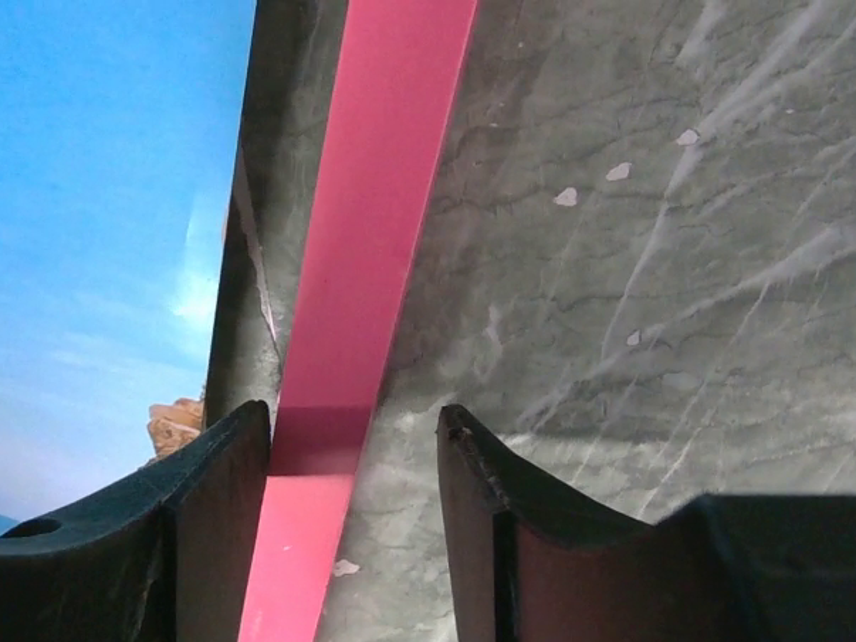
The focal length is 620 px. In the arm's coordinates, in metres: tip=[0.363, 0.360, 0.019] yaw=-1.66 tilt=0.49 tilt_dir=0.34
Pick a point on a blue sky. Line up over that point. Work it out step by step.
Blue sky: at (0, 135)
Spot straight below the gripper: (353, 415)
Offset right in the picture ≈ -0.071 m
Offset up in the picture ≈ 0.065 m
Picture right, in the arm's axes = (cos(yaw), sin(yaw)) = (cos(-1.66), sin(-1.66)) = (-0.089, -0.996)
Picture up, in the arm's axes = (-sin(yaw), cos(yaw)) = (0.996, -0.089)
Move = offset right * picture right + offset up * picture up = -0.071 * (-0.089, -0.996) + 0.065 * (0.996, -0.089) = (0.071, 0.065) m
Goal = tip + move = (0.363, 0.360) + (0.071, 0.065) = (0.434, 0.425) m
Distance to move = sqrt(0.071^2 + 0.065^2) = 0.096 m
Already lined up (within 0.02 m)? 0.096 >= 0.02, so no
